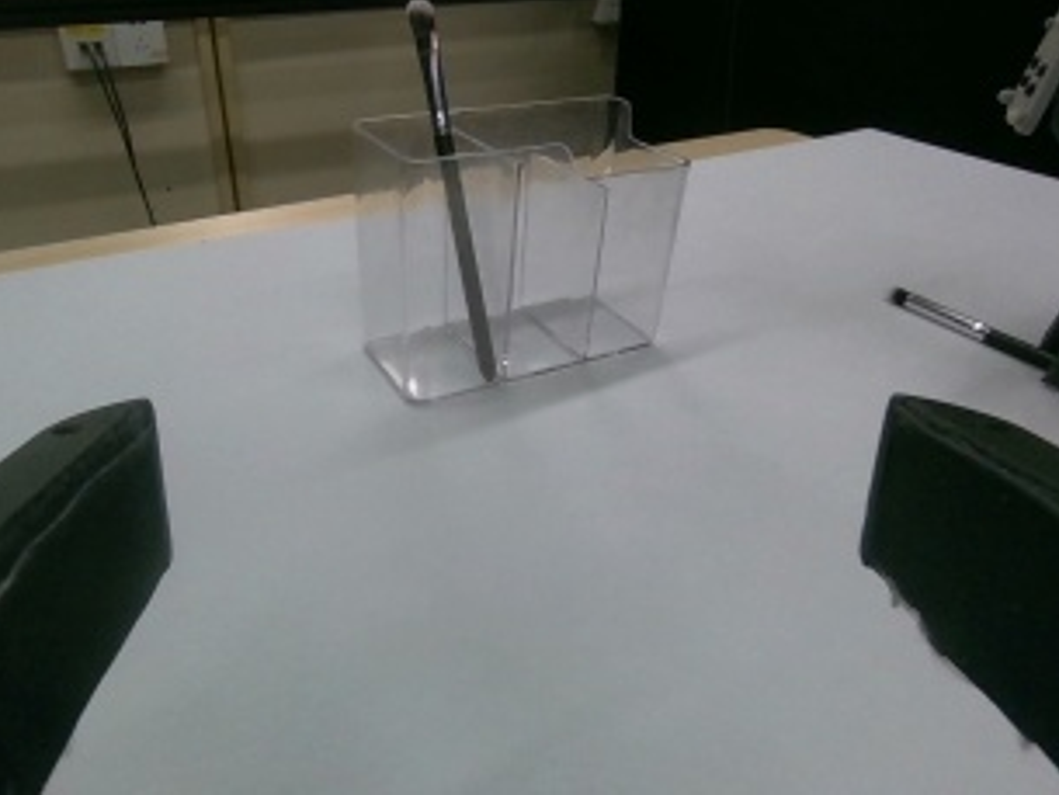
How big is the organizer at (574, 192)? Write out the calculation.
Real span ≈ 13.2 cm
Edge pixels: (361, 263), (676, 233)
Apparent span = √((676 − 361)² + (263 − 233)²) = 316 px
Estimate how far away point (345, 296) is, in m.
0.388
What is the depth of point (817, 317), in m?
0.374
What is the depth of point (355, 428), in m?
0.292
